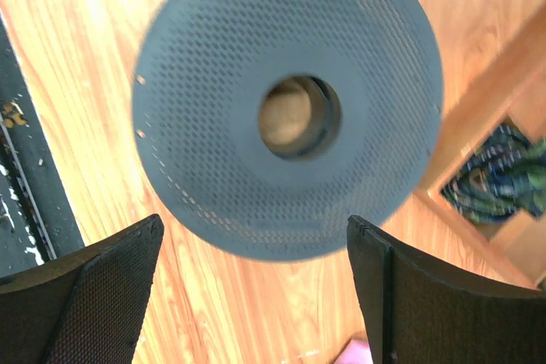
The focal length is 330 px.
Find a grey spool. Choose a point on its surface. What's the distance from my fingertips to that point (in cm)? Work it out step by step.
Where the fingertips would meet: pixel (255, 223), depth ≈ 14.9 cm
Grey spool: pixel (268, 205), depth ≈ 21.5 cm
Ahead = object depth − fingertip depth = 21.5 − 14.9 = 6.6 cm
Right of the fingertips ≈ 0.6 cm
Down from the fingertips ≈ -0.3 cm
Distance = √(ahead² + right² + down²) = √(6.6² + 0.6² + (-0.3)²) = 6.6 cm
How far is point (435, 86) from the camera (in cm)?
21.3
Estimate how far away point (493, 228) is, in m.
0.29
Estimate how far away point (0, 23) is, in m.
0.22
